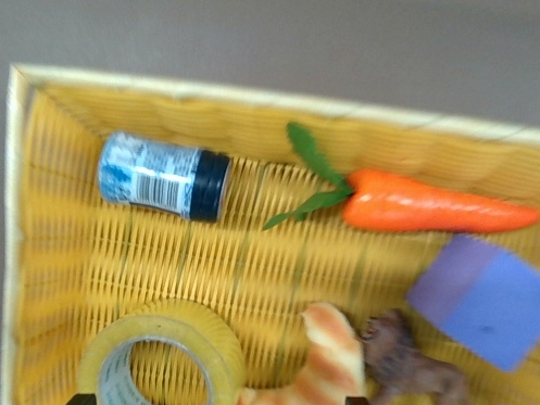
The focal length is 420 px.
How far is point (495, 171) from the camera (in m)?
0.279
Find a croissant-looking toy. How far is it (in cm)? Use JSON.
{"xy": [306, 381], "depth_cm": 30.9}
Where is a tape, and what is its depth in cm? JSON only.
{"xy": [163, 382], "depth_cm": 34.3}
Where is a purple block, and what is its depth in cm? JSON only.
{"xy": [489, 301], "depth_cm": 25.7}
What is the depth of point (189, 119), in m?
0.253
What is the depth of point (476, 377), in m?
0.326
